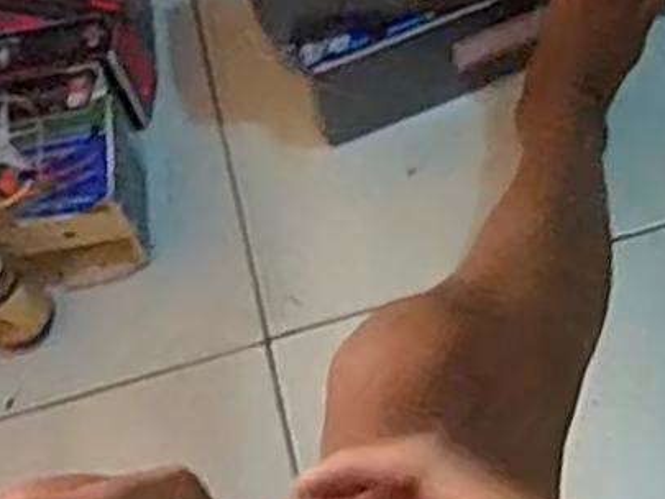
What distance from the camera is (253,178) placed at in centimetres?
89.7

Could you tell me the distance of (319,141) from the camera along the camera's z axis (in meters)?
0.912

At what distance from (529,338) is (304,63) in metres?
0.408

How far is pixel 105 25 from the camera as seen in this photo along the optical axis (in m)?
0.867

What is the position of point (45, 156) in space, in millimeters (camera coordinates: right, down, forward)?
(-204, -67, 810)

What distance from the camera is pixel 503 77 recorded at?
2.875 ft

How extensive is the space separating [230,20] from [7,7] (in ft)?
0.607

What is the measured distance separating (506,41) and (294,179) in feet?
0.664

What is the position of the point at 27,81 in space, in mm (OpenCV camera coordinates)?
(-228, -127, 849)

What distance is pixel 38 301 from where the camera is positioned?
853 millimetres

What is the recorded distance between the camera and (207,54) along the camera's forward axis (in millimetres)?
954

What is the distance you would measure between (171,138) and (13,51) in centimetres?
13.8

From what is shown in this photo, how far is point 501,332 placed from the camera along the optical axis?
18.10 inches

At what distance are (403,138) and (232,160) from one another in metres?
0.140

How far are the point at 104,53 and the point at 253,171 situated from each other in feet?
0.484

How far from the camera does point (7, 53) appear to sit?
2.847ft

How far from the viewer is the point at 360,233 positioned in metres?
0.862

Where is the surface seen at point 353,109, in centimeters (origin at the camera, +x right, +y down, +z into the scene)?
(1.7, -11.2, 87.4)
